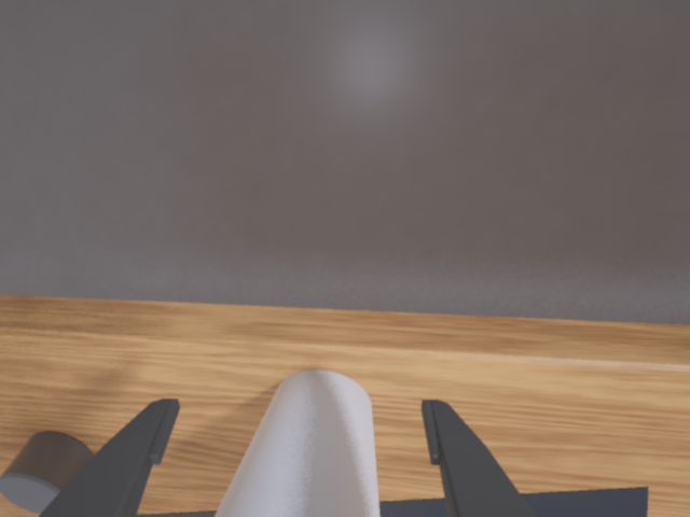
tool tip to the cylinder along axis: 6.2 centimetres
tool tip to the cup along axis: 1.7 centimetres
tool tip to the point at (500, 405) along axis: 5.4 centimetres
